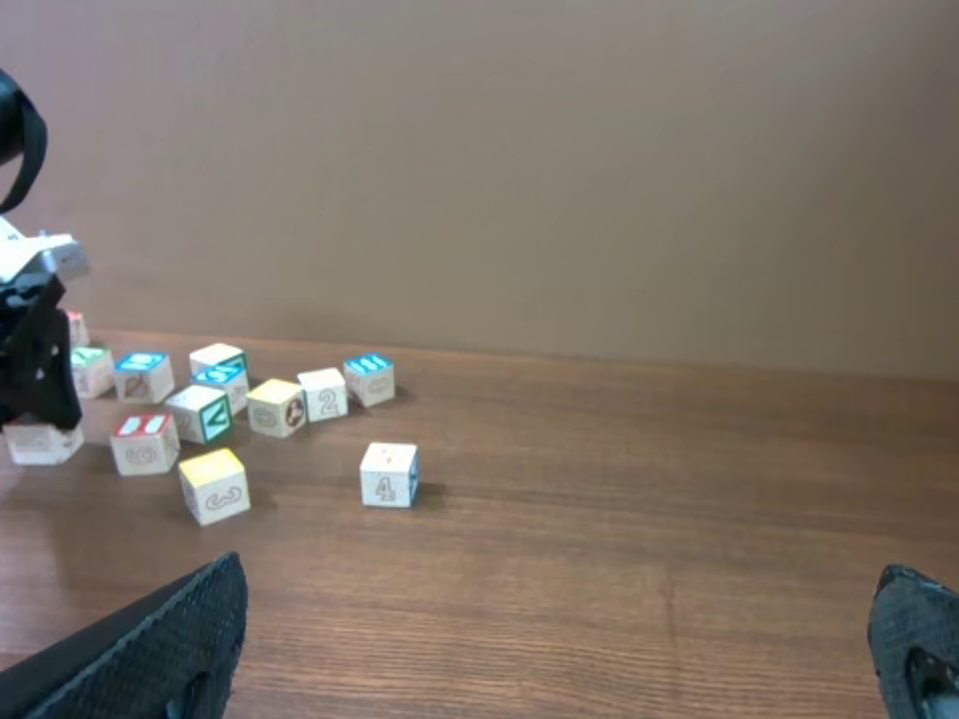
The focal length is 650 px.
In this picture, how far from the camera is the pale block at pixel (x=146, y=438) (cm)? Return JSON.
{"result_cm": 41.5}

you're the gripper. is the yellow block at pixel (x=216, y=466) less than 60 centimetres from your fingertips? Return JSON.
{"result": true}

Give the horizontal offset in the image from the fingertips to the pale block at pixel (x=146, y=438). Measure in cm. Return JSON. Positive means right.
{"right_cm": -26.8}

